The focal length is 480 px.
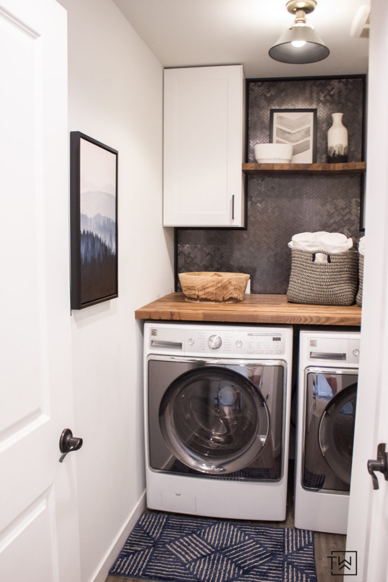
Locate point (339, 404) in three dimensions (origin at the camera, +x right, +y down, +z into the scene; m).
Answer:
(0.67, 0.52, 2.19)

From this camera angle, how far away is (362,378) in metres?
1.25

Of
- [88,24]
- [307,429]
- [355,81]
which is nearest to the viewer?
[88,24]

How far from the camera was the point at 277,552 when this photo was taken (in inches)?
83.3

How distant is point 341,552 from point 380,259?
1.63m

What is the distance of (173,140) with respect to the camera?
9.00 ft

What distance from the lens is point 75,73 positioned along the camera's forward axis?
1.57 meters

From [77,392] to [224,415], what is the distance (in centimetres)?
88

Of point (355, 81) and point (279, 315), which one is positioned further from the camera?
point (355, 81)

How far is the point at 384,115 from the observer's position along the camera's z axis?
3.49ft

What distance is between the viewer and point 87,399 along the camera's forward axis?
5.71 feet

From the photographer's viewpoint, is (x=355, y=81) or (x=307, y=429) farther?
(x=355, y=81)

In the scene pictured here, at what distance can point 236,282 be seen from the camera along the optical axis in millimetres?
2560

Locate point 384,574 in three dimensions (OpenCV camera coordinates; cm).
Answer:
(40, 60, 101)

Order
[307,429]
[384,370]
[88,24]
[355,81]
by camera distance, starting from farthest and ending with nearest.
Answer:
[355,81], [307,429], [88,24], [384,370]

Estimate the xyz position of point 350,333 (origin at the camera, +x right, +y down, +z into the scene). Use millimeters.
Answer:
(718, 194, 2179)

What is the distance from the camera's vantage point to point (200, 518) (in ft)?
7.84

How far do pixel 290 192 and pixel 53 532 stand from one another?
2.40m

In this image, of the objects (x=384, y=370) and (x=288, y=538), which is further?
(x=288, y=538)

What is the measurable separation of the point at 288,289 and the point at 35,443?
6.05 feet

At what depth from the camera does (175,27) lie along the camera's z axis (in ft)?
7.20

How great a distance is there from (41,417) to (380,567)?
81 centimetres

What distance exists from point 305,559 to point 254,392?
0.74 m
